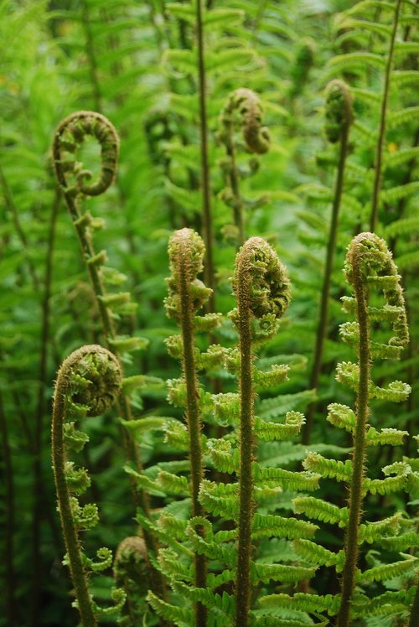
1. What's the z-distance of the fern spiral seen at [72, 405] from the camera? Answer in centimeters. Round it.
71
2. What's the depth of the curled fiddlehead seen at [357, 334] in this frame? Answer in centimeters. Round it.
71
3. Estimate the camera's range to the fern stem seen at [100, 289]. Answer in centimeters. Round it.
85
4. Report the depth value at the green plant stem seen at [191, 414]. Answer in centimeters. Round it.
73
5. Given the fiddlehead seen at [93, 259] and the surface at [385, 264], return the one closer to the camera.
surface at [385, 264]
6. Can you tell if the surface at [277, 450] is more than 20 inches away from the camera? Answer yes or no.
Yes
